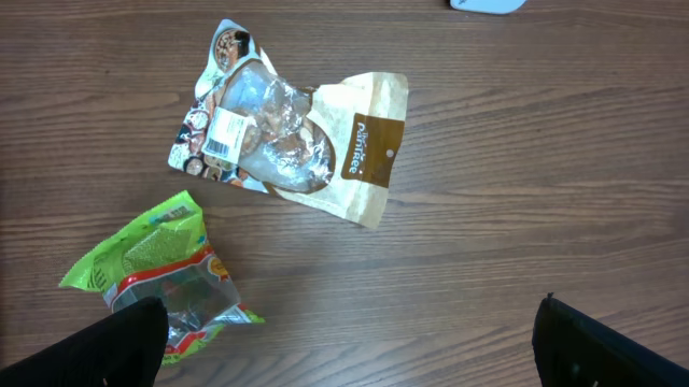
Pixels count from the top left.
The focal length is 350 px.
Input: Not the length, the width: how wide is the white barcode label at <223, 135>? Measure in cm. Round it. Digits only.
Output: 4
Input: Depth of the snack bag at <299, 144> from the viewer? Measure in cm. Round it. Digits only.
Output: 35
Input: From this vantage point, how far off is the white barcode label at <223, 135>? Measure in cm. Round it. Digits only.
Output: 34
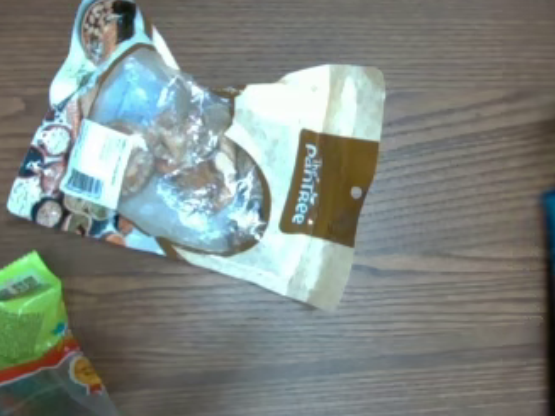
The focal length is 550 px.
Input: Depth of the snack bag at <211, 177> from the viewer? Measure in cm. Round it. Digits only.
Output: 36
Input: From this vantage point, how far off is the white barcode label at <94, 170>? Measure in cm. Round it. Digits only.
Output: 34
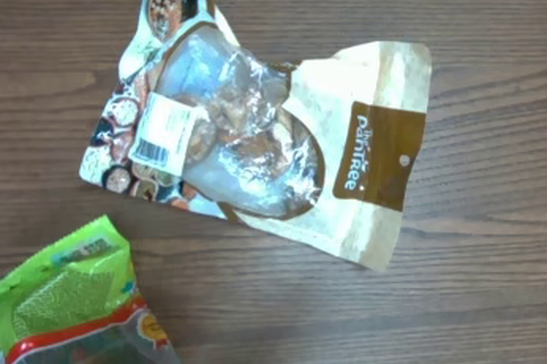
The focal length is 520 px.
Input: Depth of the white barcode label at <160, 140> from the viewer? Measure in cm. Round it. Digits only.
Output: 34
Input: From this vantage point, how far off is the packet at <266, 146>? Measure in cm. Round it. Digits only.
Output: 35
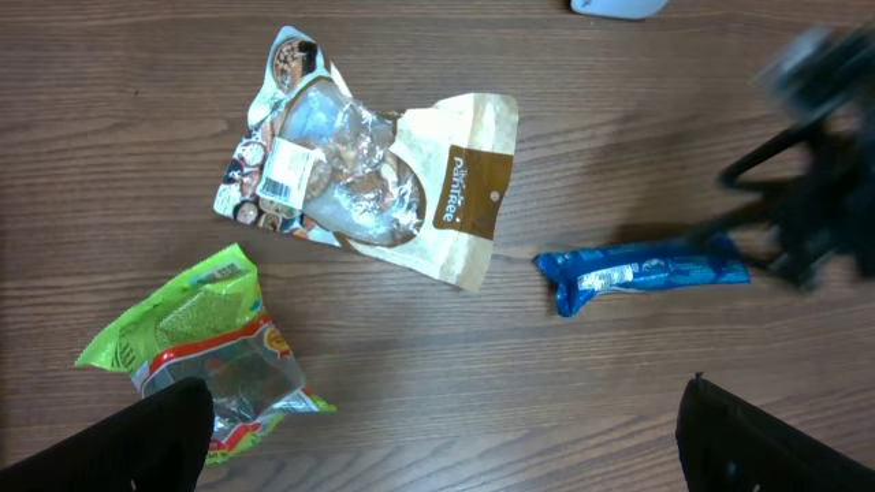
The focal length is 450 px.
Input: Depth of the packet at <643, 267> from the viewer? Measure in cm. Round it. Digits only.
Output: 37
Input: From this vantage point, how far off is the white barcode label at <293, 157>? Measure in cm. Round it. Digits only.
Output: 34
